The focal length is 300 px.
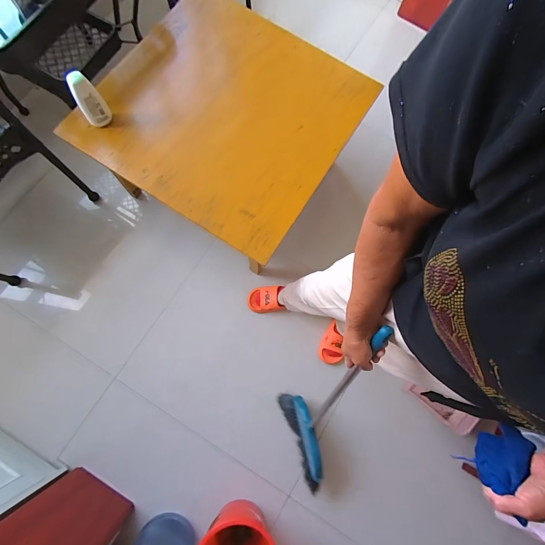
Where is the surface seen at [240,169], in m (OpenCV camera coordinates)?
(-0.102, -0.325, 0.941)

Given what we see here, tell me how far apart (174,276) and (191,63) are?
801mm

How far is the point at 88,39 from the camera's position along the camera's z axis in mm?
1316

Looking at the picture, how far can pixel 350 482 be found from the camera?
1344mm

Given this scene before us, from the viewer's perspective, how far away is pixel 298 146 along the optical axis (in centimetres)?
97.9

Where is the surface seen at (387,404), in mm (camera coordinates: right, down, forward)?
(588, 676, 1496)

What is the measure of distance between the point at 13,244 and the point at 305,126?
1475mm

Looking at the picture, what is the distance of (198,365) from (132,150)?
32.33 inches

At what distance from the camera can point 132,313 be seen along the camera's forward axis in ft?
4.04

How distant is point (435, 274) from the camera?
0.26 metres

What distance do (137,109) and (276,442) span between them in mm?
1323

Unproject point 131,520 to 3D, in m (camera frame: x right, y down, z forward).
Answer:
(-0.506, 0.890, 1.037)

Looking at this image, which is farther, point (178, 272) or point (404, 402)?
point (404, 402)

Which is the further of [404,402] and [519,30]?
[404,402]

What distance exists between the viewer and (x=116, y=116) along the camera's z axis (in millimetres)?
991

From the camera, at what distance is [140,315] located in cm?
123.6

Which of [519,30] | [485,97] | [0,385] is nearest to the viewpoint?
[519,30]

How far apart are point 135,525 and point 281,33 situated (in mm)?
1866

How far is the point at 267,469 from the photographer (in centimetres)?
111.2

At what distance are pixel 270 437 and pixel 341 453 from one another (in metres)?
0.44

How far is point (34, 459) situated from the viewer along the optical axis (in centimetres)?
103.4

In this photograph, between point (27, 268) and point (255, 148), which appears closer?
point (255, 148)

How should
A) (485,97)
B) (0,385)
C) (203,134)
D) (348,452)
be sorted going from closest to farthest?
(485,97), (203,134), (0,385), (348,452)
